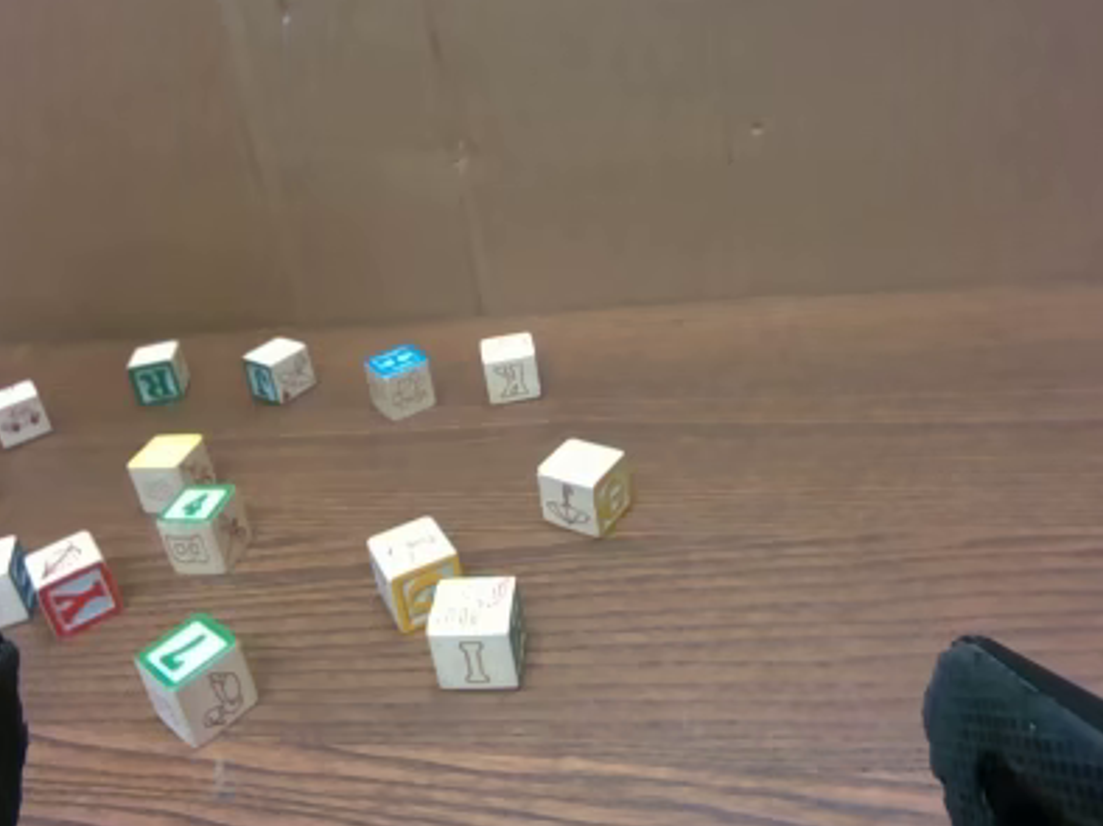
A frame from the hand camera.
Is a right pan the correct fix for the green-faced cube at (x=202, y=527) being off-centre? no
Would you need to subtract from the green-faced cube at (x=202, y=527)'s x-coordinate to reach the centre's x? no
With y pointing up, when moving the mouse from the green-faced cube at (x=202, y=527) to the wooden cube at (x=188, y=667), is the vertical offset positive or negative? negative
